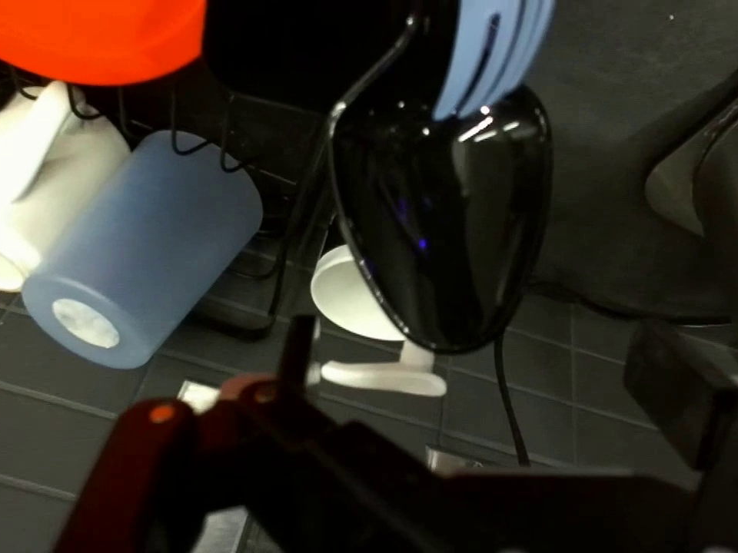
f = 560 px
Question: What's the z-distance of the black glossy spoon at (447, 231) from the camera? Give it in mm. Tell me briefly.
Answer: The z-distance from the camera to the black glossy spoon at (447, 231) is 129 mm.

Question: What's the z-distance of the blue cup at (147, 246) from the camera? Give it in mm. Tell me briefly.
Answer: The z-distance from the camera to the blue cup at (147, 246) is 292 mm.

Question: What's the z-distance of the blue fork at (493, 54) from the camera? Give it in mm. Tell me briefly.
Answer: The z-distance from the camera to the blue fork at (493, 54) is 116 mm.

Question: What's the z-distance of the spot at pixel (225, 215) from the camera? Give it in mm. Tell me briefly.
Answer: The z-distance from the camera to the spot at pixel (225, 215) is 331 mm.

